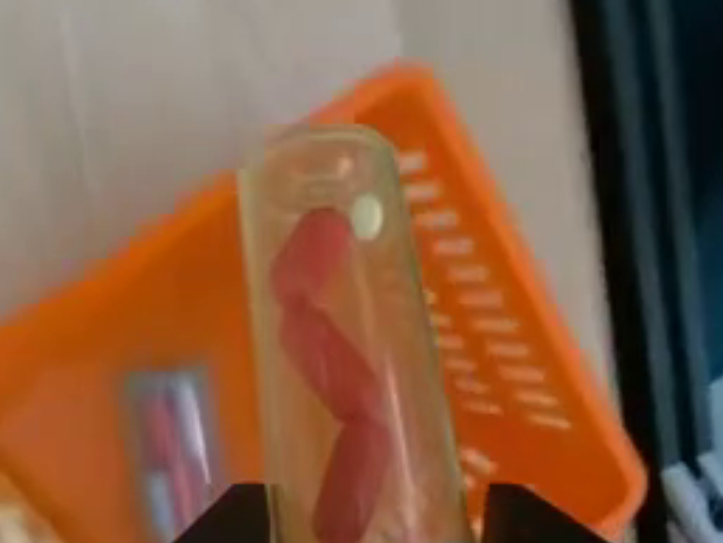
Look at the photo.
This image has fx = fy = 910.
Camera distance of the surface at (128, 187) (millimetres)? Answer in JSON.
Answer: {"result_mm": 224}
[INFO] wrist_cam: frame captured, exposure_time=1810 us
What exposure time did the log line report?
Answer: 1810 us
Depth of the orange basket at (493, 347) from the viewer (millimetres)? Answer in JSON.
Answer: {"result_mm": 226}
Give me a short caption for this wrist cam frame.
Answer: Gripper holding a clear container over a basket
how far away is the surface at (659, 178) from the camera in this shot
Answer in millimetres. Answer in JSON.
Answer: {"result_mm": 288}
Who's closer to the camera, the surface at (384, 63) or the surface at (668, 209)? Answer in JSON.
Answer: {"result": "surface at (384, 63)"}
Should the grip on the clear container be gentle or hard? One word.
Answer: Gentle
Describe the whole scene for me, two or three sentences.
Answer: A clear, slightly yellowish container with reddish-pink pieces and a small pale oval item inside is held between dark gripper fingers. Below it is an orange plastic basket with slotted sides, holding another blurry clear item with pink in it. The basket sits on a pale surface, with something dark along the right side.
